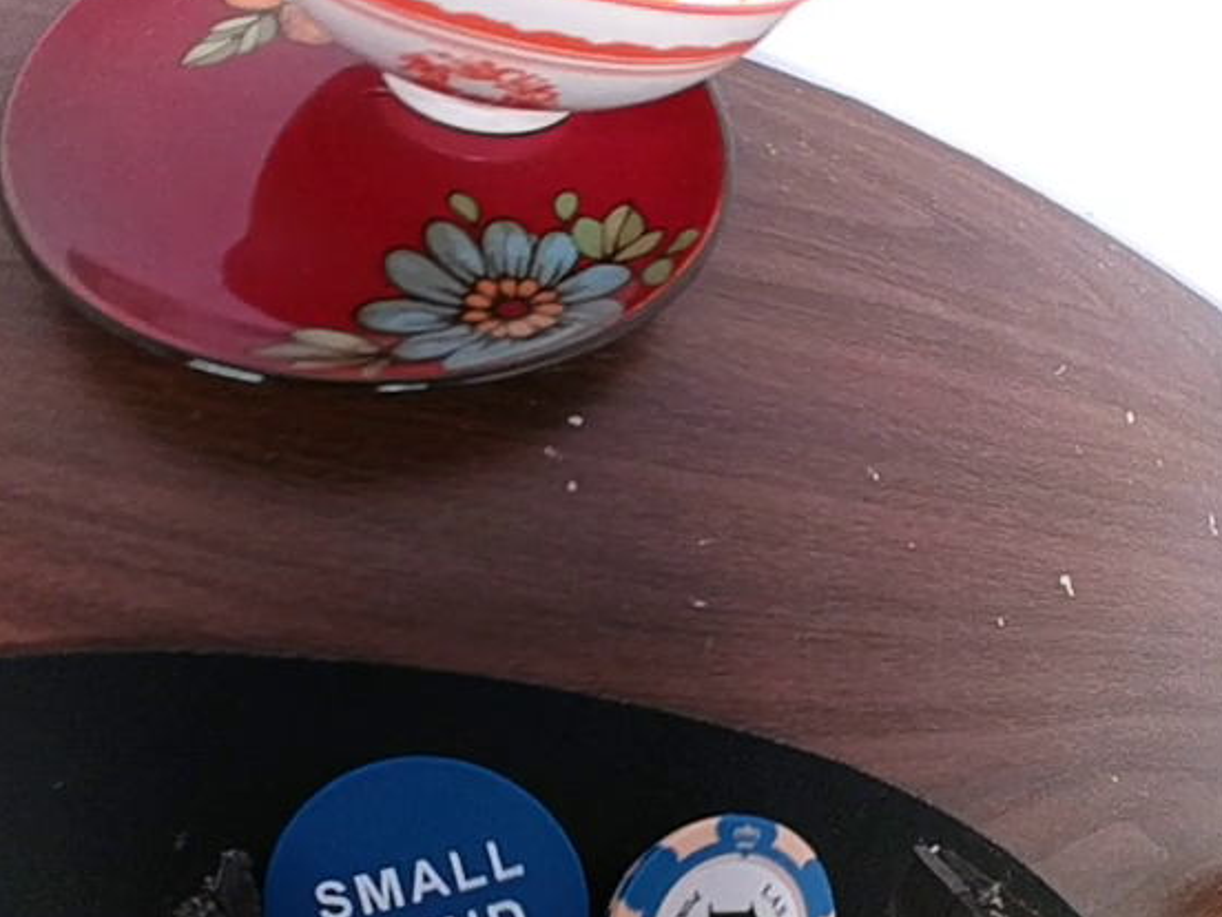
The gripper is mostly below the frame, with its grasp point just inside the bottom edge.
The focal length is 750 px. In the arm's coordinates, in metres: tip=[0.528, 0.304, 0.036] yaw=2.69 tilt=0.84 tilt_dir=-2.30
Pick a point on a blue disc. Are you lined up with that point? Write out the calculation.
Blue disc: at (426, 891)
Where the gripper would land if lowered straight down: (561, 902)
Offset right in the image ≈ -0.021 m
Offset up in the image ≈ 0.002 m
Image right, in the arm's axes = (cos(yaw), sin(yaw)) = (cos(2.69), sin(2.69)) = (-0.900, 0.436)
Image up, in the arm's axes = (-sin(yaw), cos(yaw)) = (-0.436, -0.900)
Move = offset right * image right + offset up * image up = -0.021 * (-0.900, 0.436) + 0.002 * (-0.436, -0.900) = (0.018, -0.011) m
Goal = tip + move = (0.528, 0.304) + (0.018, -0.011) = (0.546, 0.293) m
Distance to move = sqrt(0.018^2 + (-0.011)^2) = 0.021 m
Lined up (within 0.02 m)? 0.021 >= 0.02, so no
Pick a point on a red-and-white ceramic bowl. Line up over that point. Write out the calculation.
Red-and-white ceramic bowl: at (554, 49)
Where the gripper would land if lowered straight down: (561, 902)
Offset right in the image ≈ -0.015 m
Offset up in the image ≈ 0.115 m
Image right, in the arm's axes = (cos(yaw), sin(yaw)) = (cos(2.69), sin(2.69)) = (-0.900, 0.436)
Image up, in the arm's axes = (-sin(yaw), cos(yaw)) = (-0.436, -0.900)
Move = offset right * image right + offset up * image up = -0.015 * (-0.900, 0.436) + 0.115 * (-0.436, -0.900) = (-0.037, -0.110) m
Goal = tip + move = (0.528, 0.304) + (-0.037, -0.110) = (0.491, 0.194) m
Distance to move = sqrt((-0.037)^2 + (-0.110)^2) = 0.116 m
Lined up already (within 0.02 m)? 0.116 >= 0.02, so no
